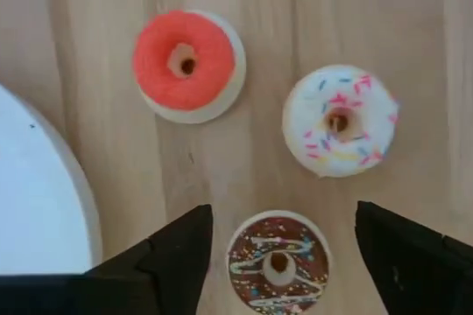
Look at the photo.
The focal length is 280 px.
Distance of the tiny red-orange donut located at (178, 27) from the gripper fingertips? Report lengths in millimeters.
About 85 millimeters.
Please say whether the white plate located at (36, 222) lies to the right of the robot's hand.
Nope.
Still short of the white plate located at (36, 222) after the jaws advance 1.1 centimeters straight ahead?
Yep.
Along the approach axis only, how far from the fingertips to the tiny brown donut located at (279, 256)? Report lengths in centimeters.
About 0.7 centimeters.
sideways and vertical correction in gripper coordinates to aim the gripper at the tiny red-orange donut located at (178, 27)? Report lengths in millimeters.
Left by 42 millimeters, up by 67 millimeters.
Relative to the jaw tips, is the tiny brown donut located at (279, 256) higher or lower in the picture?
Lower.
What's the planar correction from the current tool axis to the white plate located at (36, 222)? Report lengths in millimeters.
Left by 121 millimeters, down by 22 millimeters.
